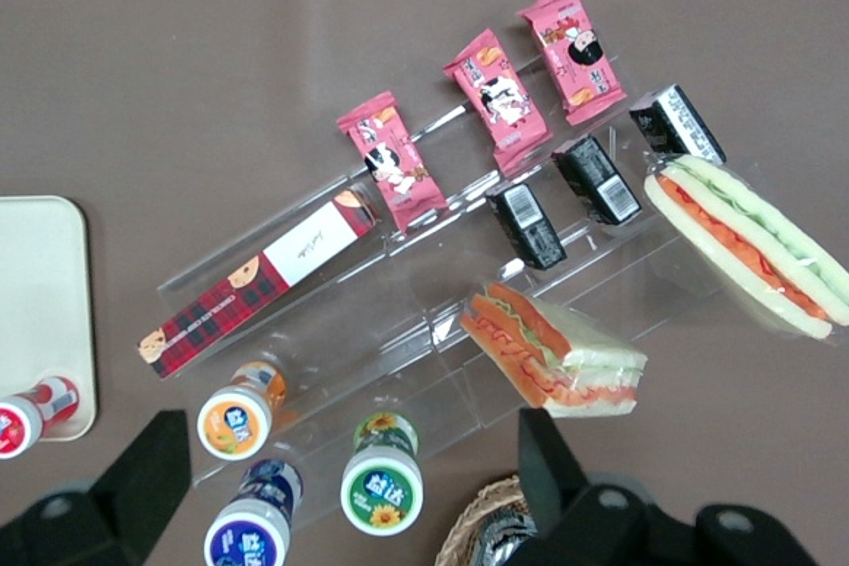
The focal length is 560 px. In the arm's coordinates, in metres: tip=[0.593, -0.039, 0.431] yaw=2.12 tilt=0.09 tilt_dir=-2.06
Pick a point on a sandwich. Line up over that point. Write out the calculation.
Sandwich: pixel (782, 274)
Where the gripper would land: (407, 251)
Offset right in the image ≈ 0.250 m
Offset up in the image ≈ 0.003 m
Image right, in the arm's axes = (cos(yaw), sin(yaw)) = (cos(2.12), sin(2.12)) = (-0.522, 0.853)
Image up, in the arm's axes = (-sin(yaw), cos(yaw)) = (-0.853, -0.522)
Move = offset right · image right + offset up · image up = 0.250 · (-0.522, 0.853) + 0.003 · (-0.853, -0.522) = (-0.133, 0.212) m
Goal = tip + move = (0.593, -0.039) + (-0.133, 0.212) = (0.460, 0.173) m
Distance to move = √((-0.133)² + 0.212²) = 0.250 m
Lined up to begin with (within 0.02 m)? 0.250 ≥ 0.02, so no
